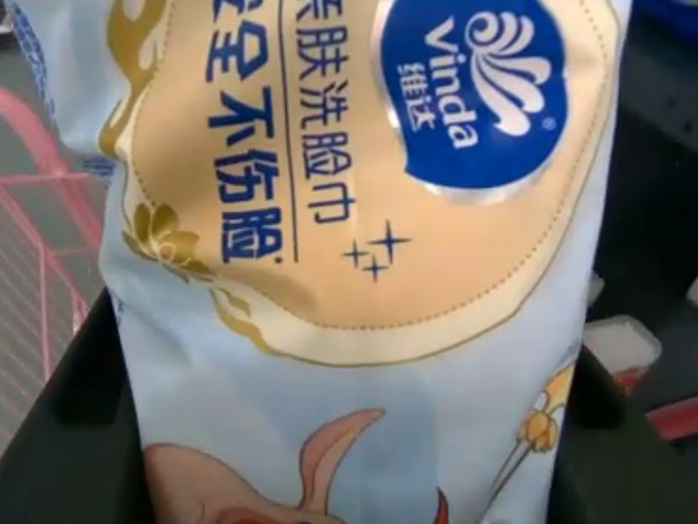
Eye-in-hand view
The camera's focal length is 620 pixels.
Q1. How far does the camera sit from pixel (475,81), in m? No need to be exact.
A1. Close to 0.07 m.

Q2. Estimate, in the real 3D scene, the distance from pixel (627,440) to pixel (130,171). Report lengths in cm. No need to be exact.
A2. Approximately 8 cm.

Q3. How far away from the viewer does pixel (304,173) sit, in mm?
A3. About 73 mm from the camera.

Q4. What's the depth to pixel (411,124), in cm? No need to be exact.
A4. Around 7 cm.

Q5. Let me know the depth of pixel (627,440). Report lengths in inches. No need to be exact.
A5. Maybe 4 in.

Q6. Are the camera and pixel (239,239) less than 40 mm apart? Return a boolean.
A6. False

